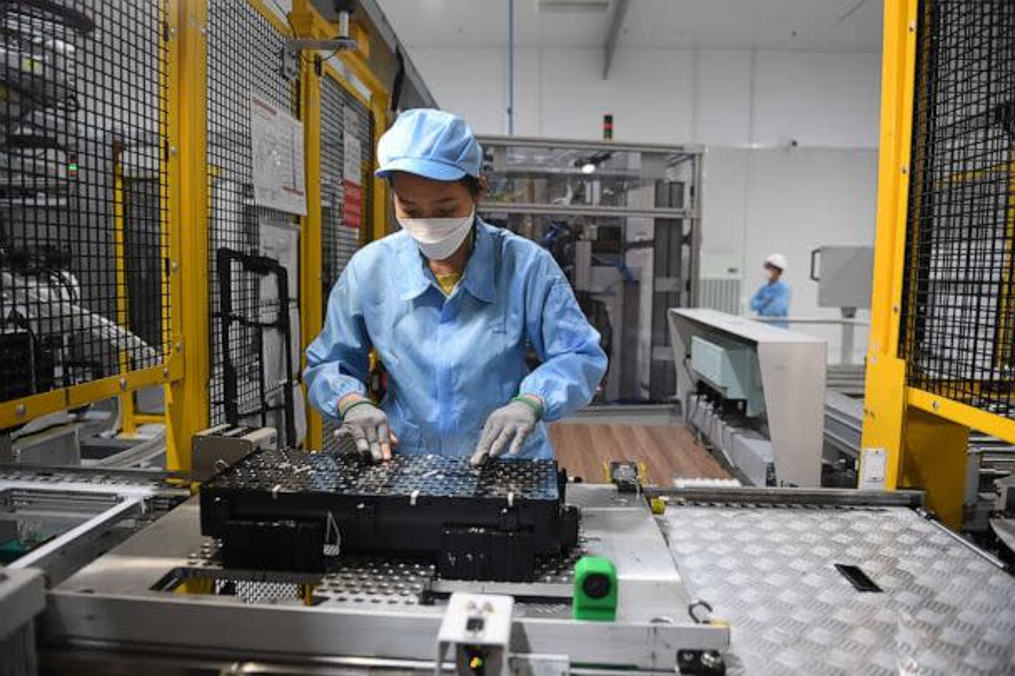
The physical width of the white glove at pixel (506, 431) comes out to 0.09 meters.
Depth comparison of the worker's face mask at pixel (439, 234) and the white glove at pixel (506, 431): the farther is the worker's face mask.
